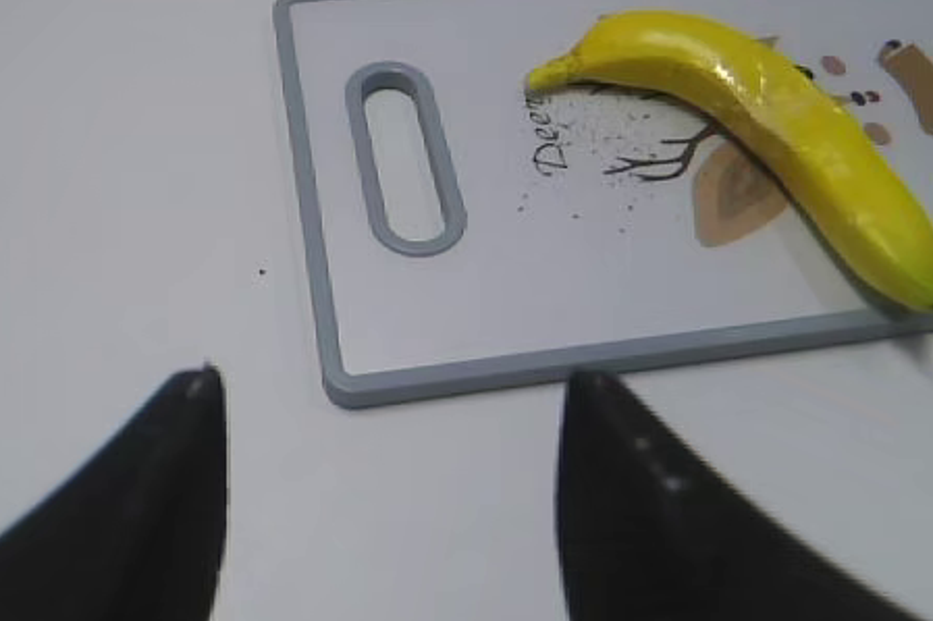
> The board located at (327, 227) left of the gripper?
Yes.
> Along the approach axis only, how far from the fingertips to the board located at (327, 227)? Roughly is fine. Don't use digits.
Twenty-eight centimetres.
